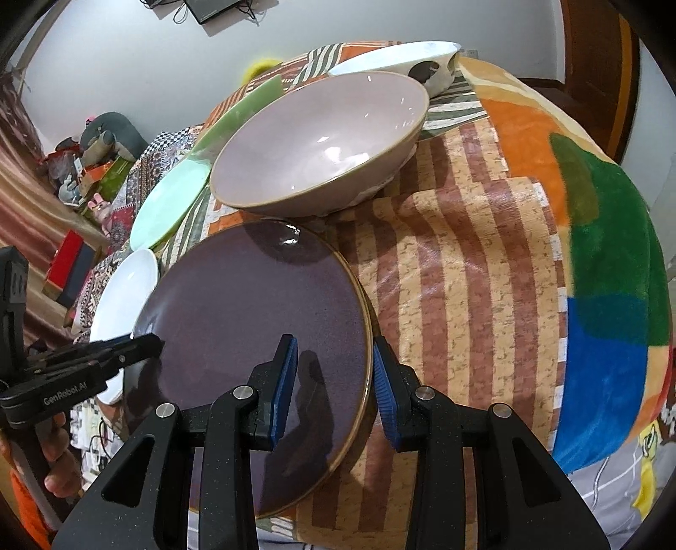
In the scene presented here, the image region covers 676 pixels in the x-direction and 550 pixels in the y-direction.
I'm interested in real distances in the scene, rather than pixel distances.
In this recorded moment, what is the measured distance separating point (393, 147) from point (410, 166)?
5.9cm

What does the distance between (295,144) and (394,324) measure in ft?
0.536

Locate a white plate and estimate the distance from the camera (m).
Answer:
(123,292), 0.263 m

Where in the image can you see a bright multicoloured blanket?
(613, 254)

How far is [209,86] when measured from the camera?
1.060m

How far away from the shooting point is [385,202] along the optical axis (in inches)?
5.18

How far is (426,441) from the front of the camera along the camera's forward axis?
59 millimetres

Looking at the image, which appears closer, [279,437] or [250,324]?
[279,437]

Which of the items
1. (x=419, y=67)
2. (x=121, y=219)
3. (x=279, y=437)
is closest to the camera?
(x=279, y=437)

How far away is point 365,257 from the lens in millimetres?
146

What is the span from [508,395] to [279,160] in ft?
0.717

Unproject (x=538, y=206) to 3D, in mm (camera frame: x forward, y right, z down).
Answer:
(81, 88, -32)

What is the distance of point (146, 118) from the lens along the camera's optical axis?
3.589ft

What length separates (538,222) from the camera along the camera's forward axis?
0.272ft

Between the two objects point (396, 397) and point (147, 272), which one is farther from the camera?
point (147, 272)

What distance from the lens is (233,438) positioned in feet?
0.188

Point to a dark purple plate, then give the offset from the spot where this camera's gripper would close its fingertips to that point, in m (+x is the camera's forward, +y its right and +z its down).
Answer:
(254, 305), offset (0.026, -0.048, -0.022)

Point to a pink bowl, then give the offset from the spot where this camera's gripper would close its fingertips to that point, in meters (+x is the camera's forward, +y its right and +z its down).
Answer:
(321, 140), offset (0.064, -0.009, -0.153)

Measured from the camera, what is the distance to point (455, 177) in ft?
0.450

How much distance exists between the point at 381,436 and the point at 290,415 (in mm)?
44

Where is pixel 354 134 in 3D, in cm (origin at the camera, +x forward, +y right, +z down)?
(18.1, 1.8, -11.5)
